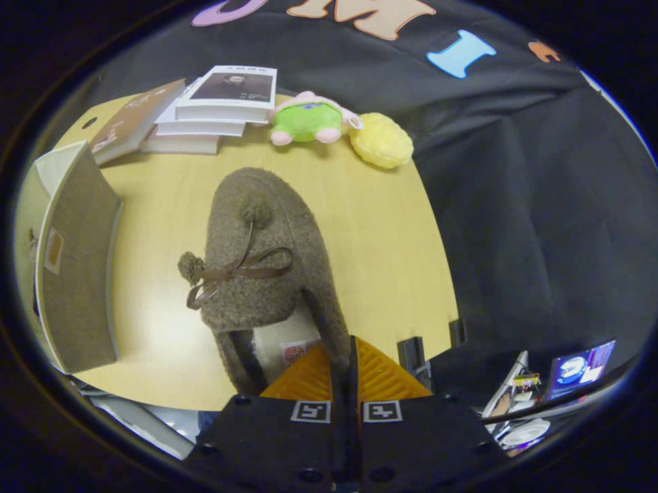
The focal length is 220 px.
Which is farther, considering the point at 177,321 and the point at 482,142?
the point at 482,142

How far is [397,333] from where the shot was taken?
362 mm

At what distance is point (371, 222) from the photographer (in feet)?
1.450

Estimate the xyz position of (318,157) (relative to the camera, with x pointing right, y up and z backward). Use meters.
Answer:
(-0.027, 0.225, -0.462)

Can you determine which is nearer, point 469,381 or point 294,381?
point 294,381

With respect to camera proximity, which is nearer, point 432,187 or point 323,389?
point 323,389

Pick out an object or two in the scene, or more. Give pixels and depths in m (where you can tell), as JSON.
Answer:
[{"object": "books", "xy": [206, 113], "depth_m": 0.260}, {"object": "table", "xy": [378, 260], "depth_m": 0.408}, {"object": "storage box", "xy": [76, 260]}, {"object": "green plush toy", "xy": [309, 121], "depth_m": 0.364}]

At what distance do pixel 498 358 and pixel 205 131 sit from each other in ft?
4.524

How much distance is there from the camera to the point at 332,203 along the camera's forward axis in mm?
421

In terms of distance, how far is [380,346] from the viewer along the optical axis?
338 millimetres

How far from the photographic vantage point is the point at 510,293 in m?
0.686

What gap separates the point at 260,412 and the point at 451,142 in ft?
3.729

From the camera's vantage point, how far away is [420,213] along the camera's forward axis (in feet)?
1.722

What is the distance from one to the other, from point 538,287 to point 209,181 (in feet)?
3.589

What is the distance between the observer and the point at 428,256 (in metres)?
0.474

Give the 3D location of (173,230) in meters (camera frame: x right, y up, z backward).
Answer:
(-0.233, 0.030, -0.277)

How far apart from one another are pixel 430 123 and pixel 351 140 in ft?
1.619

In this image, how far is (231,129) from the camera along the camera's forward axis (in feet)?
1.031
